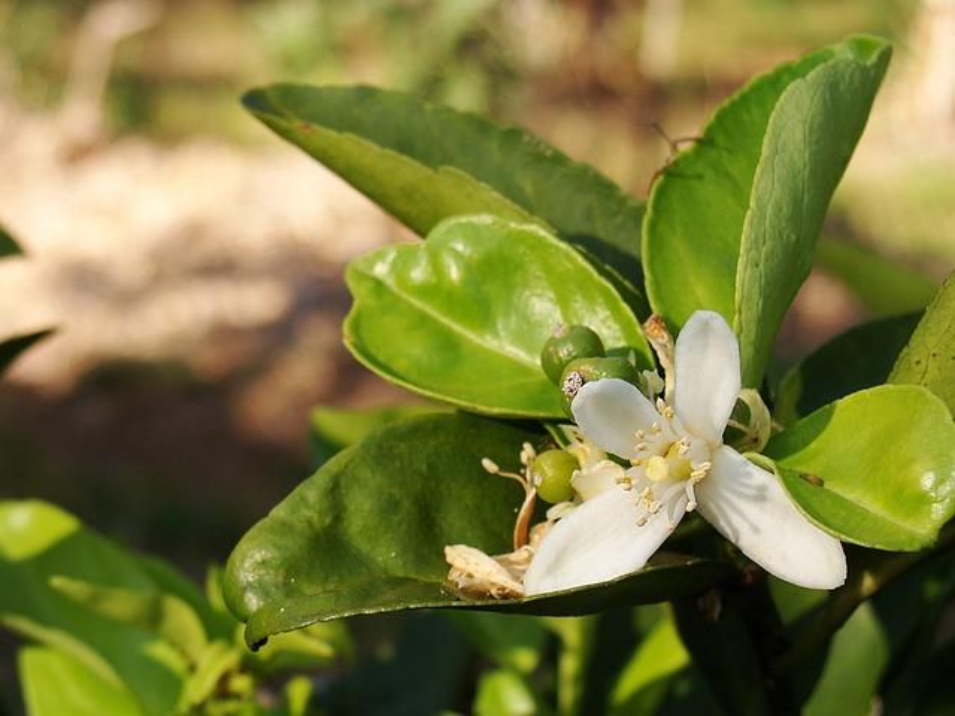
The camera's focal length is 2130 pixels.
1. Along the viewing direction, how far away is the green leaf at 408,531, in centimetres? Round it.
Depth: 19 centimetres.
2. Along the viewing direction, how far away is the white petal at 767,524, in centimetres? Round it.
Depth: 18 centimetres.
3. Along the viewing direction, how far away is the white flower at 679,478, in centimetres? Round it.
Depth: 18 centimetres.
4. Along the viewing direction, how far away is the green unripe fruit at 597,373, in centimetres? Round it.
Depth: 18 centimetres.
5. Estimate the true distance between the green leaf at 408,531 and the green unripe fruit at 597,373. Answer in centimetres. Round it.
Approximately 2 centimetres.
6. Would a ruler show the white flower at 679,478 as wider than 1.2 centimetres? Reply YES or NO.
YES
